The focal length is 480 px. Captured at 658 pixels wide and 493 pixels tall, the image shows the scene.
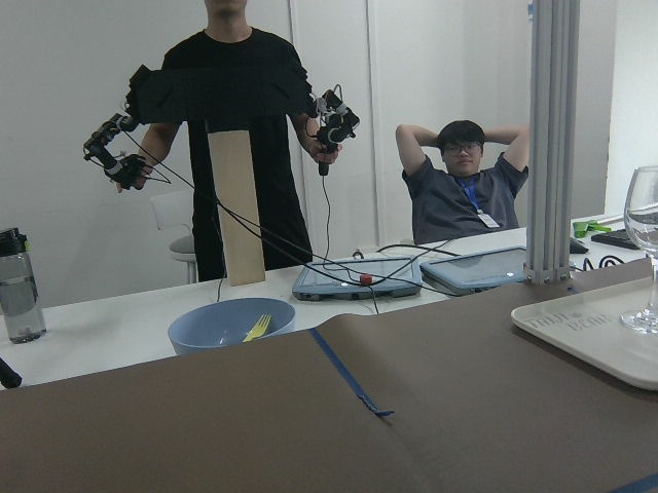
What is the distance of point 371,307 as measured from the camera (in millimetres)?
1009

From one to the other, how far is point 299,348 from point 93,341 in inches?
21.76

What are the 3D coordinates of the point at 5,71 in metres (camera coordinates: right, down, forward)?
(-1.389, -0.764, 2.036)

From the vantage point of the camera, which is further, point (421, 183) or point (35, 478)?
point (421, 183)

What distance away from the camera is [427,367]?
54.1 cm

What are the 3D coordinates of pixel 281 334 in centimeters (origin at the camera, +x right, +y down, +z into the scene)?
(-6.7, 11.8, 66.1)

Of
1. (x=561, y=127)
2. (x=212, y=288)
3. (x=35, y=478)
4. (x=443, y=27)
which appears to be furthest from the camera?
(x=443, y=27)

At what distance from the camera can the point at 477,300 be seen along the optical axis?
71.9 centimetres

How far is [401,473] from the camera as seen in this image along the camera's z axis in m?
0.38

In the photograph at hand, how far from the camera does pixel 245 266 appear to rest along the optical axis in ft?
4.03

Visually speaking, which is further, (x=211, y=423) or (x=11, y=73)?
(x=11, y=73)

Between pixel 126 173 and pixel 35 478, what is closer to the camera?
pixel 35 478

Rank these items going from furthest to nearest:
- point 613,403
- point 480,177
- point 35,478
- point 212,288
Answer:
point 480,177 > point 212,288 > point 613,403 > point 35,478

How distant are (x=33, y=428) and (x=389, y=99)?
2455 millimetres

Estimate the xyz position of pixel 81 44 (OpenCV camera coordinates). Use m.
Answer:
(-1.099, -0.909, 2.114)

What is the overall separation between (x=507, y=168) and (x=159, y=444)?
192.5cm

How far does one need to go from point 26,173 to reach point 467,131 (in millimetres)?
1948

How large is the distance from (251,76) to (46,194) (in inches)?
59.62

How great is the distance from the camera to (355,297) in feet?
3.46

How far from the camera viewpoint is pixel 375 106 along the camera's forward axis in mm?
2602

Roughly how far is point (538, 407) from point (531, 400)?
0.041 feet

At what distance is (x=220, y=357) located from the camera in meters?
0.61

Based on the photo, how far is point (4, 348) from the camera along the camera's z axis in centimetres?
95.6
